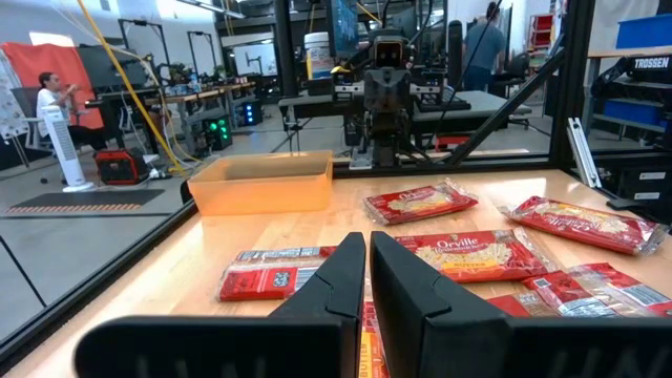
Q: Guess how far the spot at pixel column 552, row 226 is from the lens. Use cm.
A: ~45.9 cm.
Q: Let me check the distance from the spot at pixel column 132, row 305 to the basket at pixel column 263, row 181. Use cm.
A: ~26.9 cm.
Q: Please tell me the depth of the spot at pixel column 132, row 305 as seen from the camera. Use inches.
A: ~15.3 in.
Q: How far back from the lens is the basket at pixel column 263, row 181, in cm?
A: ~58.5 cm.
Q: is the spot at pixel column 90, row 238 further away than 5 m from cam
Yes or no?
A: No.
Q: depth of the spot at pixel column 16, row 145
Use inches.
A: ~168.2 in.
